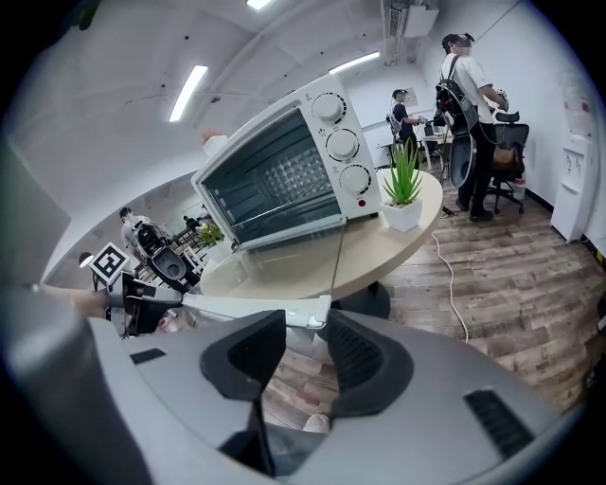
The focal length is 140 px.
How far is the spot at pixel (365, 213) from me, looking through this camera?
25.8 cm.
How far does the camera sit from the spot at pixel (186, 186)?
337.8 cm.
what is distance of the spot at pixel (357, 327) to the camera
7.6 cm.
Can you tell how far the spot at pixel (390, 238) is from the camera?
20.9 cm.
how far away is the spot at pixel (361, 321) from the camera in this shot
8.2 cm.
